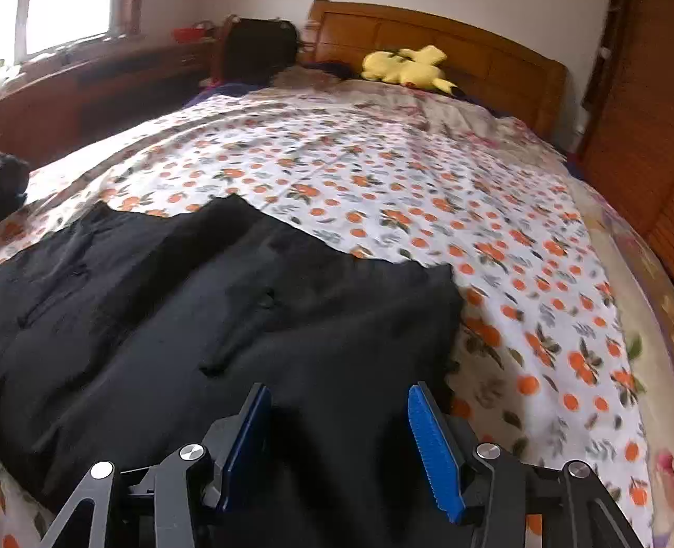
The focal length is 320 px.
Give a pixel on a black garment, and its distance along the optical axis in m.
Answer:
(x=158, y=307), 0.220 m
For this image, determine the depth of pixel (x=271, y=78). Tell me briefly.
Answer:
The camera is 1.302 m from pixel (x=271, y=78).
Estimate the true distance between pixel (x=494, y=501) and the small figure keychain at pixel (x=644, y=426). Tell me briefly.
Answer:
This photo doesn't show any small figure keychain.
